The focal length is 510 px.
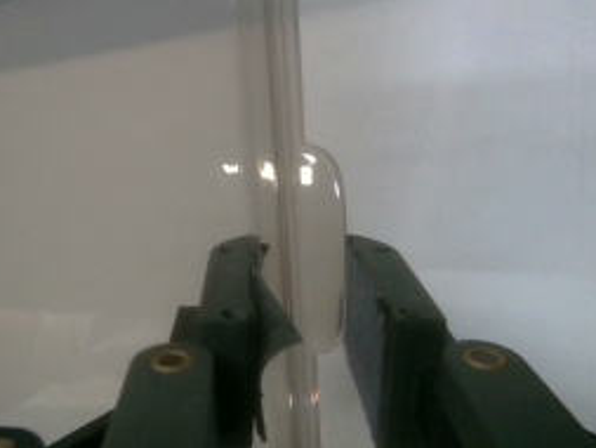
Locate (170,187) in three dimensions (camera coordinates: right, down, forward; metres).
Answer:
(-0.045, -0.013, 0.178)

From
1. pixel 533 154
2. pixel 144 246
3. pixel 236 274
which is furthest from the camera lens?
pixel 144 246

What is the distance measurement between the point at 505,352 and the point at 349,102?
0.333ft

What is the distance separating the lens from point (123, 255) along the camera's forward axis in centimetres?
19.0

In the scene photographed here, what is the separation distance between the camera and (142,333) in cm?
19.0

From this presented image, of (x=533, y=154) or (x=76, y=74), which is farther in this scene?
(x=76, y=74)

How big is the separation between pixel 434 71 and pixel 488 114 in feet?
0.062

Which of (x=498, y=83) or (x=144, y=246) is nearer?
(x=498, y=83)

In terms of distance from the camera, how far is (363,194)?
156 mm

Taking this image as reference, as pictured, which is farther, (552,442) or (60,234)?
(60,234)

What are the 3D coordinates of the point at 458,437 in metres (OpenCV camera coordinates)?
(0.020, 0.026, 0.064)

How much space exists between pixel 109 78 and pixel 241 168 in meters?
0.065

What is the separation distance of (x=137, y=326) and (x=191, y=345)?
131mm

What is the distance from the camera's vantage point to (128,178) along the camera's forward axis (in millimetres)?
185

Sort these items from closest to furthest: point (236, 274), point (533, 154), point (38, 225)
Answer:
point (236, 274) < point (533, 154) < point (38, 225)

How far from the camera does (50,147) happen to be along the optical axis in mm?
199

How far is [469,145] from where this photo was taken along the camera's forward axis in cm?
14.2

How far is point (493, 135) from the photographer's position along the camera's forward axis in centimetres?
14.0

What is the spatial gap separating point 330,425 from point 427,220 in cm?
6.6

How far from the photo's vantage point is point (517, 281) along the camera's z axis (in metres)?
0.138

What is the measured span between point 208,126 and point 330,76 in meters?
0.043

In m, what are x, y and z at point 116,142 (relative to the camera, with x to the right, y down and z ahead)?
(-0.067, -0.030, 0.186)

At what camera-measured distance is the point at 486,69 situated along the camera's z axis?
140 millimetres
